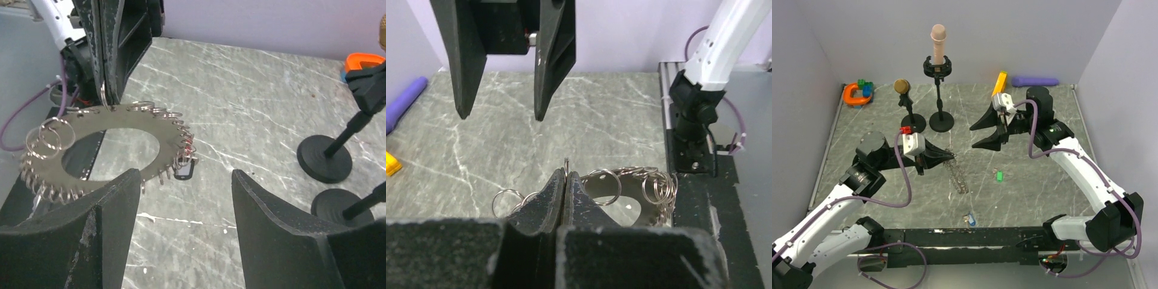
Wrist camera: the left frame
The depth of the spot at pixel (x=292, y=70) is 692 mm.
Between the spot at pixel (x=215, y=251) and the spot at pixel (x=207, y=165), the more distant from the lens is the spot at pixel (x=207, y=165).
Of the spot at pixel (x=193, y=184) and the spot at pixel (x=173, y=68), the camera is farther from the spot at pixel (x=173, y=68).
The spot at pixel (x=221, y=53) sits 709 mm from the camera.
Measured from the camera, the spot at pixel (x=95, y=176) is 483 mm away.
The straight-line distance between the spot at pixel (x=215, y=251) and the spot at pixel (x=207, y=165) is 159 mm.
